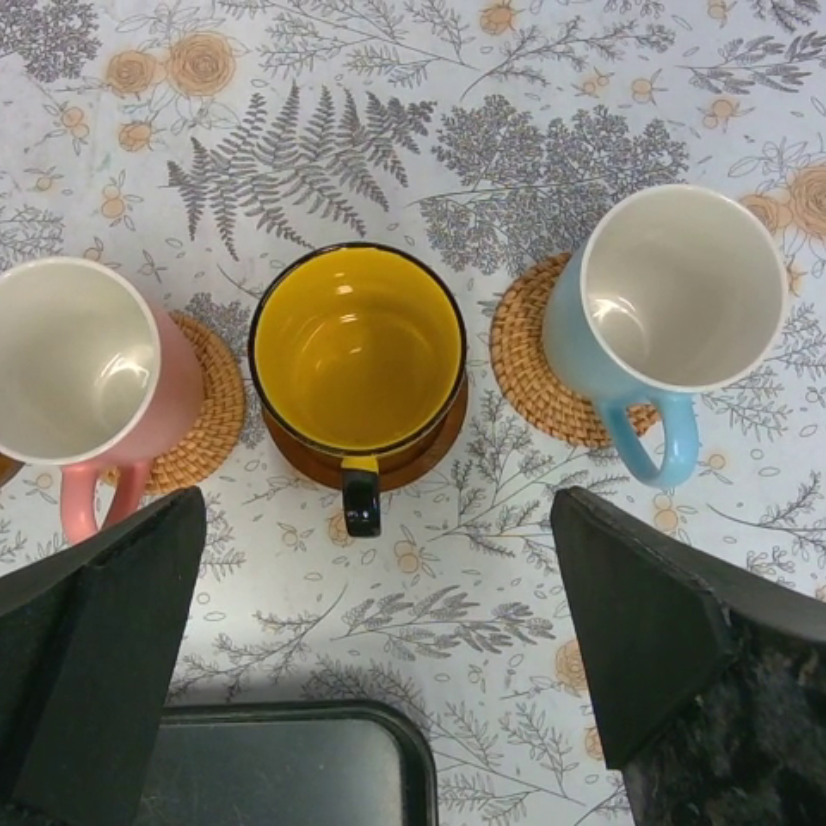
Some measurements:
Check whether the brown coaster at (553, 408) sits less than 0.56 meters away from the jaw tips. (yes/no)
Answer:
Yes.
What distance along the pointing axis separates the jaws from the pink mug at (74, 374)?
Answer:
~0.15 meters.
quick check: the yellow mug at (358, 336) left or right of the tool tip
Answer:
Left.
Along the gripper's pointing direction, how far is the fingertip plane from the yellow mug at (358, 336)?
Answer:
~0.18 meters.
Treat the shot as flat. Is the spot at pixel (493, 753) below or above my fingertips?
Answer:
Below.
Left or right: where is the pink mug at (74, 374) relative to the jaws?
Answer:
Left.
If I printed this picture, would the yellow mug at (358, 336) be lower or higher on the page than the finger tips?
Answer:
Higher.
